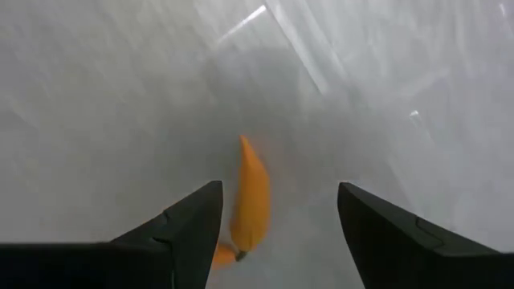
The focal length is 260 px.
Q1. I'm curious how long the small orange chili is. Roughly is fine.
A1. Roughly 2 inches at its longest.

Q2. In this picture, how far from the camera is the small orange chili? Roughly is fine.
A2. The small orange chili sits about 5 inches away.

